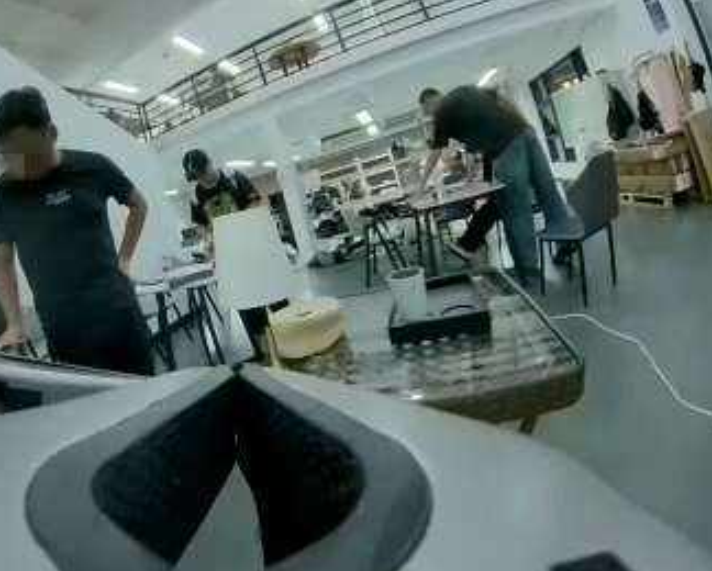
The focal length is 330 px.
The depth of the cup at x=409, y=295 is 76.9 cm.
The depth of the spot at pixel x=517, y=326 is 75.9 cm.
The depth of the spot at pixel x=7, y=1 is 205.1 cm.
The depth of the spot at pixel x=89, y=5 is 304.8 cm.
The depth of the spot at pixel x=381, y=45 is 382.6 cm.
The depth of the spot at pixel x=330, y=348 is 85.9 cm.
